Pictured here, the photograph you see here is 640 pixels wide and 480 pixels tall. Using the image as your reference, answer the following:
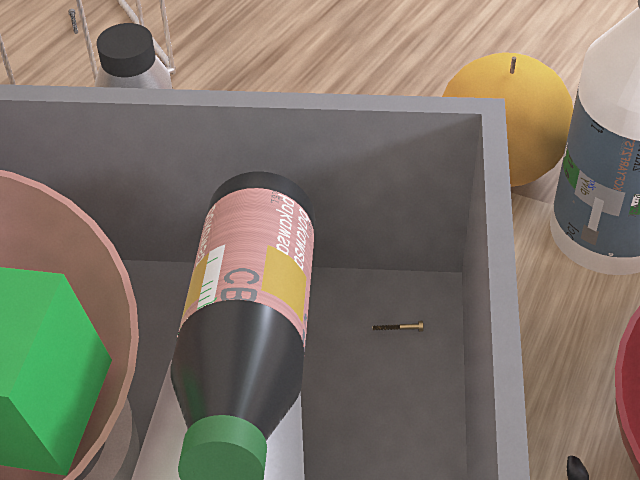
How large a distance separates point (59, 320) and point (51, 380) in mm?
22

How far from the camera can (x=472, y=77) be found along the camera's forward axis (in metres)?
0.603

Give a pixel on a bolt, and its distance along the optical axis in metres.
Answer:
[400,326], 0.567 metres

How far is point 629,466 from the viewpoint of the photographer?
51.9cm

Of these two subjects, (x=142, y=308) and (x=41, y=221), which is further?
(x=142, y=308)

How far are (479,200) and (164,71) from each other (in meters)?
0.204

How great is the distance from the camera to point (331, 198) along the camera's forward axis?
0.556 m

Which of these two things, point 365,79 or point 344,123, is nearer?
point 344,123

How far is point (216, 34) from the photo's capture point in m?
0.739

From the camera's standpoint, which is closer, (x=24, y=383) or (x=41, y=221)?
(x=24, y=383)

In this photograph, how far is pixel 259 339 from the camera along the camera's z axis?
40.5cm

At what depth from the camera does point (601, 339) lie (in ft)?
1.862

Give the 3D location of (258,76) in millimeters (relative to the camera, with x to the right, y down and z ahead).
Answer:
(-40, -106, 711)

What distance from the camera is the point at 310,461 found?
521mm

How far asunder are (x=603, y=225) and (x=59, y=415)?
0.302 m

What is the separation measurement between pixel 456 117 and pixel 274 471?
0.185 meters

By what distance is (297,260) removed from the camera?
459 millimetres

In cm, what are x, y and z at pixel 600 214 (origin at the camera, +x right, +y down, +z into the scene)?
(14.5, -1.3, 56.5)
